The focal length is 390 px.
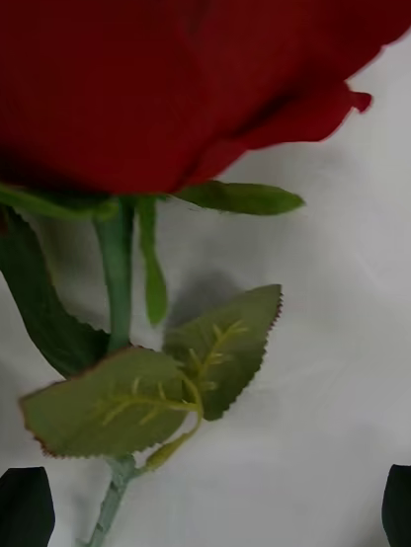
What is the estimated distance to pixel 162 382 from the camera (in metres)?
0.108

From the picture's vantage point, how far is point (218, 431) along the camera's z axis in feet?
0.450

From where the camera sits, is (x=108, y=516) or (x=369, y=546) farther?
(x=369, y=546)

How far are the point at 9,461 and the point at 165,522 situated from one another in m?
0.066

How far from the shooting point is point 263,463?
0.144 m

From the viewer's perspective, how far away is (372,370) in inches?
5.14

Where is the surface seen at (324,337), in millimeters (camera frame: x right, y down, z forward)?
(39, 21, 125)

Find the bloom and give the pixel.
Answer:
(175,68)

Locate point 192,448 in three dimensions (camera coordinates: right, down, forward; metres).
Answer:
(-0.005, 0.064, 0.139)

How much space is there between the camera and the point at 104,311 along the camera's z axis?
0.117 metres

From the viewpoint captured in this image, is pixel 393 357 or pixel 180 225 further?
pixel 393 357

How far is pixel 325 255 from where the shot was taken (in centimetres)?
11.4

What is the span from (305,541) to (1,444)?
5.17 inches

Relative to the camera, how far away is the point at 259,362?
0.125 metres

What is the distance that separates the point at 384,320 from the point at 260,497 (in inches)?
3.42

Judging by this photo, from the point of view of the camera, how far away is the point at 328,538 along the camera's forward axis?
6.39 inches

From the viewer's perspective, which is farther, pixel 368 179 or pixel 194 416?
pixel 194 416

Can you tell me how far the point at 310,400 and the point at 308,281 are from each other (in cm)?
4.5
